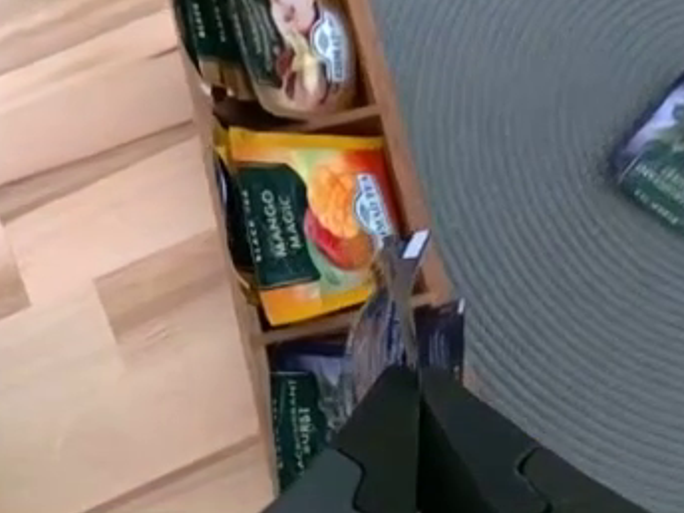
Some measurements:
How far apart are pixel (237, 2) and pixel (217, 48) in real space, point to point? 1.7 cm.
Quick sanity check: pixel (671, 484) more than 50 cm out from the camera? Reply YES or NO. NO.
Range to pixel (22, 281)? 29.4 cm.
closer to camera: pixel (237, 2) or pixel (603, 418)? Pixel (237, 2).
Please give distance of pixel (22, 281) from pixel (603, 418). 26.6 cm.
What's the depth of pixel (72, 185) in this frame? 30.4 cm.
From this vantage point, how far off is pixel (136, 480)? 27.2 cm.
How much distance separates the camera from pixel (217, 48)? 23.1 cm.
